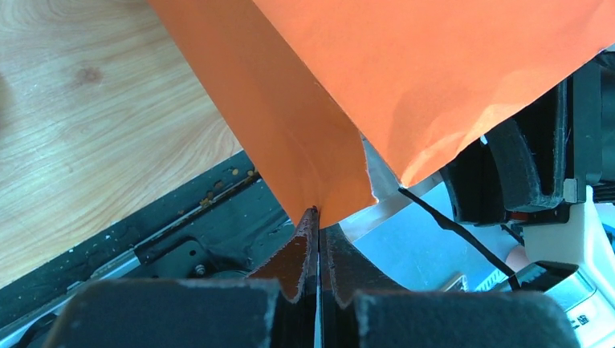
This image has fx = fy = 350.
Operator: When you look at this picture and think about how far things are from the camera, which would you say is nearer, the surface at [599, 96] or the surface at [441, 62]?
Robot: the surface at [441, 62]
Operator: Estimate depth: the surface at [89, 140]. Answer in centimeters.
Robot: 28.4 cm
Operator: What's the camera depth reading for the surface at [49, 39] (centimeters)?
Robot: 25.3 cm
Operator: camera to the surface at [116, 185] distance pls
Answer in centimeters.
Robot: 30.4 cm
